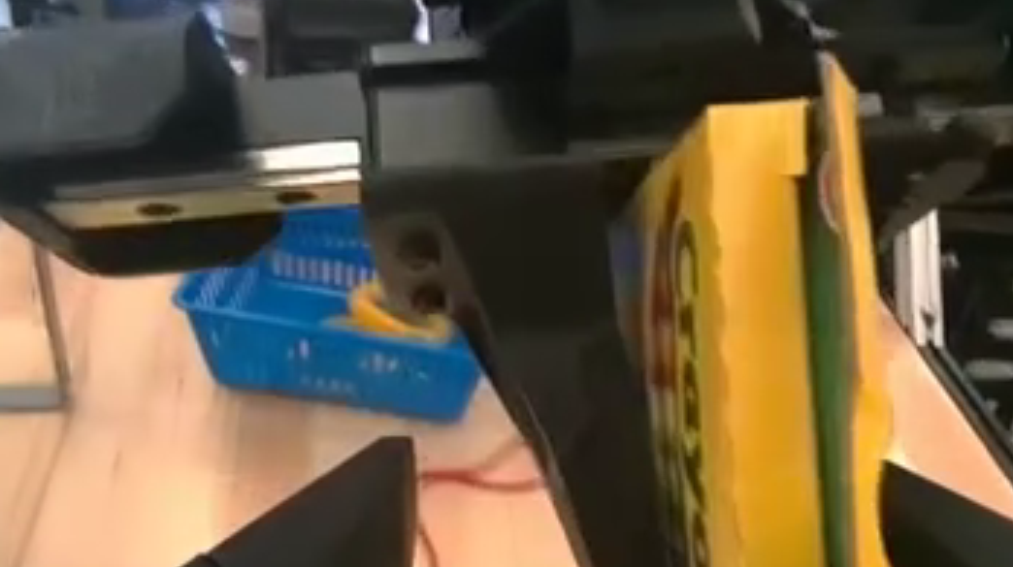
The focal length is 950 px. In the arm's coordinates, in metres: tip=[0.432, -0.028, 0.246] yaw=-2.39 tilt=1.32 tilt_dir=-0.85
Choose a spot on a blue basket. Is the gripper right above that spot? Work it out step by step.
Blue basket: at (368, 379)
Where the gripper would land: (614, 475)
Error right in the picture: about -0.062 m
Error up in the picture: about 0.278 m
Picture right, in the arm's axes = (cos(yaw), sin(yaw)) = (cos(-2.39), sin(-2.39)) = (-0.731, -0.683)
Picture up, in the arm's axes = (-sin(yaw), cos(yaw)) = (0.683, -0.731)
Move = error right * picture right + error up * picture up = -0.062 * (-0.731, -0.683) + 0.278 * (0.683, -0.731) = (0.235, -0.161) m
New position = tip + move = (0.432, -0.028) + (0.235, -0.161) = (0.667, -0.189) m
Distance to move = sqrt(0.235^2 + (-0.161)^2) = 0.285 m
Lined up (within 0.02 m)? 0.285 >= 0.02, so no
